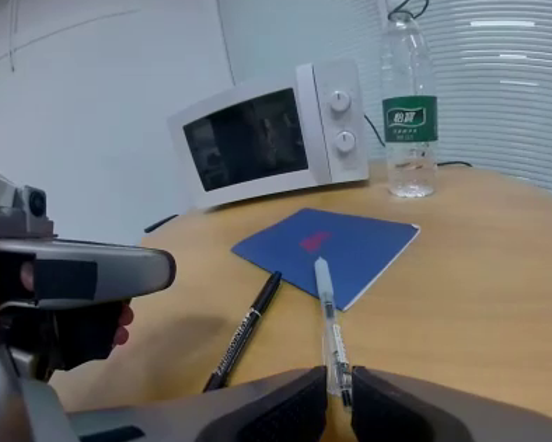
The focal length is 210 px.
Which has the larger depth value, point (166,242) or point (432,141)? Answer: point (166,242)
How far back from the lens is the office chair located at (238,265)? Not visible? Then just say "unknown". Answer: unknown
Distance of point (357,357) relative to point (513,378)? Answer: 9.6cm
